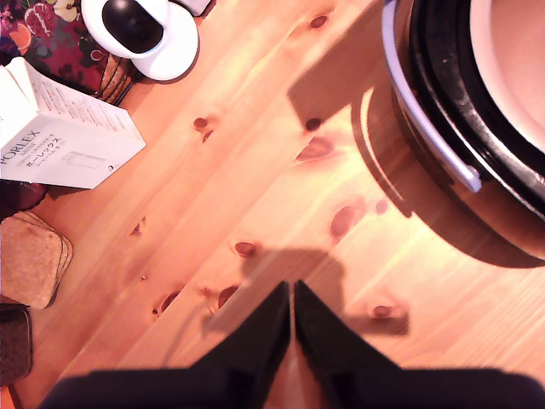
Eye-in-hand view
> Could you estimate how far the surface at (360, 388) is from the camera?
5.4 centimeters
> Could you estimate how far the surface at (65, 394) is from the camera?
5.5 centimeters
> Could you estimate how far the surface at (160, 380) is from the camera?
5.7 centimeters
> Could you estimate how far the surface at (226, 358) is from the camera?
8.3 centimeters
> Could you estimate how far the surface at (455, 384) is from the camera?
5.4 centimeters
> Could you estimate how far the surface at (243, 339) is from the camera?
9.1 centimeters
